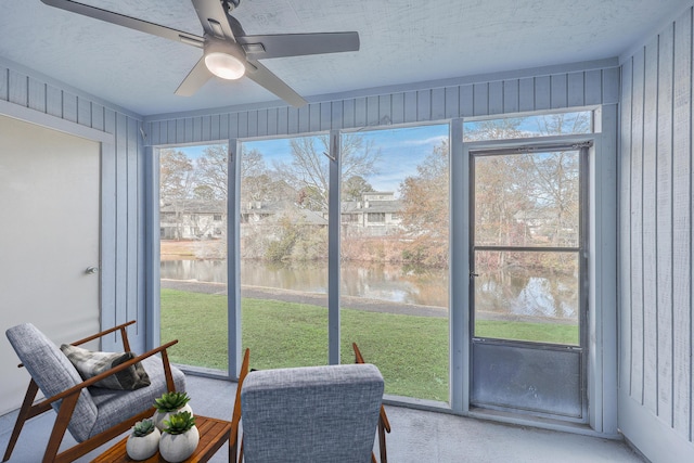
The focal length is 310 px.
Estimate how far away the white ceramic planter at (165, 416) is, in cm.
156.8
